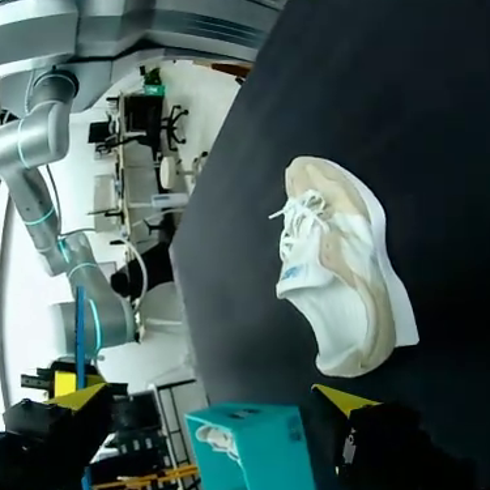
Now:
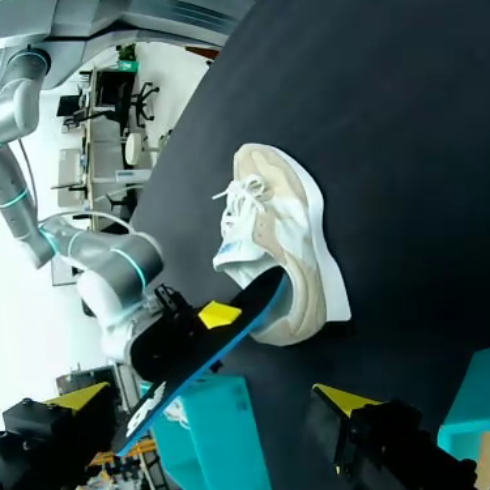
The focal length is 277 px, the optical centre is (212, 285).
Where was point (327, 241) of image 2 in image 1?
[391, 259]
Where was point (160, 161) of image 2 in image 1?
[198, 183]
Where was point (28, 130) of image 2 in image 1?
[59, 155]
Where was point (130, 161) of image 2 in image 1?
[165, 185]
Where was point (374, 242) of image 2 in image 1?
[440, 258]
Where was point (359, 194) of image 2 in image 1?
[422, 206]
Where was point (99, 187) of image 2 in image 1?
[136, 212]
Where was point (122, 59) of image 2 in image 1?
[147, 83]
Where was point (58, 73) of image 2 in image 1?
[86, 95]
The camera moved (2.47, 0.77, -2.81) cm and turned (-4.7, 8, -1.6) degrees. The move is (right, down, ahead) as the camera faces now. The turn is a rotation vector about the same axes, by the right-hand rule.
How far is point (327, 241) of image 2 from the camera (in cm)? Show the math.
Same point in image 1: (391, 259)
Lens distortion: too large to triangulate
Estimated depth ≈ 32.8 cm
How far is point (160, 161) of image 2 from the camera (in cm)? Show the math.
Same point in image 1: (198, 183)
Lens distortion: too large to triangulate
Estimated depth ≈ 79.4 cm
